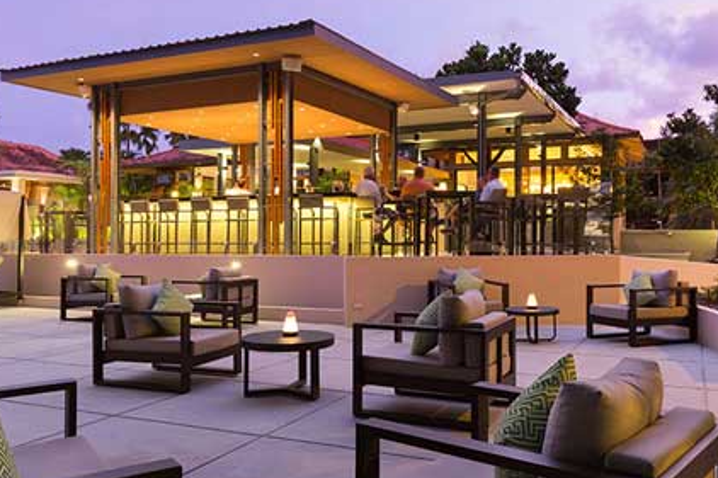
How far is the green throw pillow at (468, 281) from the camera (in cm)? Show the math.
Opposite edges: (452, 282), (484, 282)
True span ≈ 34.4 cm
Span in the image = 484 − 452 = 32 px
Focal length ≈ 750 px
Depth = focal length × true span / span in the image = 750 × 34.4 / 32 = 806.2 cm
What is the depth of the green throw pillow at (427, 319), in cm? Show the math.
Opposite edges: (433, 298), (424, 355)
True span ≈ 36.7 cm
Span in the image = √((433 − 424)² + (355 − 298)²) = 58 px
Depth = focal length × true span / span in the image = 750 × 36.7 / 58 = 474.6 cm
